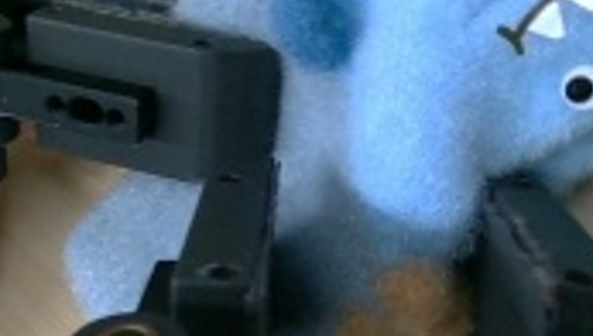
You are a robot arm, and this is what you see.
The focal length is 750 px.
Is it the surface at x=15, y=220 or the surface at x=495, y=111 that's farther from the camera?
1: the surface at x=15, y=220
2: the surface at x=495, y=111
1: the surface at x=15, y=220

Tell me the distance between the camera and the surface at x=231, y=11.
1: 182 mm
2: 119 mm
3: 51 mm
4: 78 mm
2: 119 mm

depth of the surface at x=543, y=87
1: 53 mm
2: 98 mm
2: 98 mm

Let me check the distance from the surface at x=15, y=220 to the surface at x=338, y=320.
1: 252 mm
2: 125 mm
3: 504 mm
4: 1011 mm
2: 125 mm

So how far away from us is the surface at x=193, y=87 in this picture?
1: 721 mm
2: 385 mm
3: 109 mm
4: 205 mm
3: 109 mm

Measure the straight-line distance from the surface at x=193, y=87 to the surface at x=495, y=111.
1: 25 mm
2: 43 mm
2: 43 mm

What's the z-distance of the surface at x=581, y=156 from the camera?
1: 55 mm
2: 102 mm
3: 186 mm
2: 102 mm

